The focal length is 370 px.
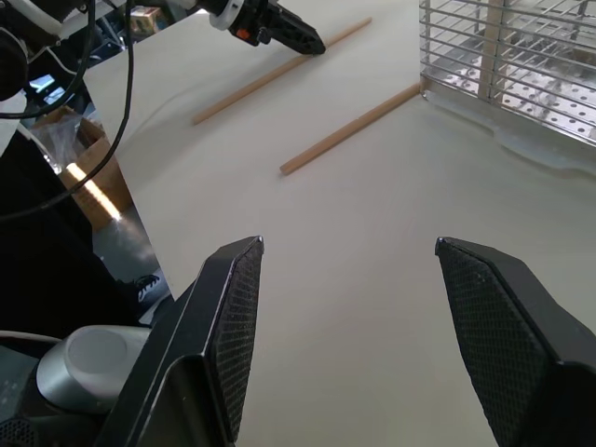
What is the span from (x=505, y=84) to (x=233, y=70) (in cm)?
29.7

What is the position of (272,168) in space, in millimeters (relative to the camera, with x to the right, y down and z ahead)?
(-17, -47, 305)

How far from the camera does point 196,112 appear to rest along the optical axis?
398 mm

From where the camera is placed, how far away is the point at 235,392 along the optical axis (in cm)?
6.9

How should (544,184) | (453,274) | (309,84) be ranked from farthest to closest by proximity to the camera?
(309,84)
(544,184)
(453,274)

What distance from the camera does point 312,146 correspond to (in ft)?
1.013

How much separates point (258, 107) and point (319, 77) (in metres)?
0.072

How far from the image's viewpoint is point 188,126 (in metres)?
0.384

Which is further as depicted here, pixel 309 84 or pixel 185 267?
pixel 309 84

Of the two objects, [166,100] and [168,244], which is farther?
[166,100]

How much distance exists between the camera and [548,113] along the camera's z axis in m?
0.238

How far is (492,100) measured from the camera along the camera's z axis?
0.259 m

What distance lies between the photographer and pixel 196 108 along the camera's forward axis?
40.2 cm

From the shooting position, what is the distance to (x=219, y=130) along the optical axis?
0.365m

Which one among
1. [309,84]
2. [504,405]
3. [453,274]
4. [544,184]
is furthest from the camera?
[309,84]

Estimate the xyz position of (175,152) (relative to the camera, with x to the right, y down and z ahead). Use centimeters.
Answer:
(-11.6, -7.1, 36.1)

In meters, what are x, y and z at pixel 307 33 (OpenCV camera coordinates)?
(0.016, -0.204, 0.389)

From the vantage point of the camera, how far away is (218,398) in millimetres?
62

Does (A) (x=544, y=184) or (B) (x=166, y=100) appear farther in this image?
(B) (x=166, y=100)

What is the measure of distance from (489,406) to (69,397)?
390mm

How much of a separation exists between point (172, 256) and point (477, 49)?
27.8 cm

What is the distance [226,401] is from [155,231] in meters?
0.255
